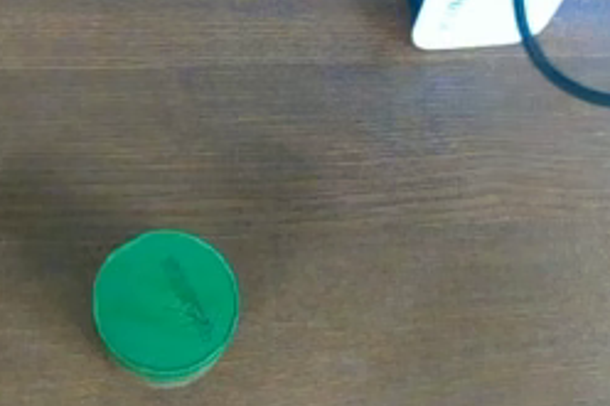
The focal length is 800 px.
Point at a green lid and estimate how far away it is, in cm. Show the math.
Pixel: (166, 296)
Endpoints: (166, 232), (166, 385)
Span in the image = 385 − 232 = 153 px
Physical span ≈ 7.0 cm
Depth = focal length × physical span / span in the image = 800 × 7.0 / 153 = 36.6 cm
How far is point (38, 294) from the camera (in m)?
0.431
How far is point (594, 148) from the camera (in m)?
0.516
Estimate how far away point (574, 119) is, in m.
0.516
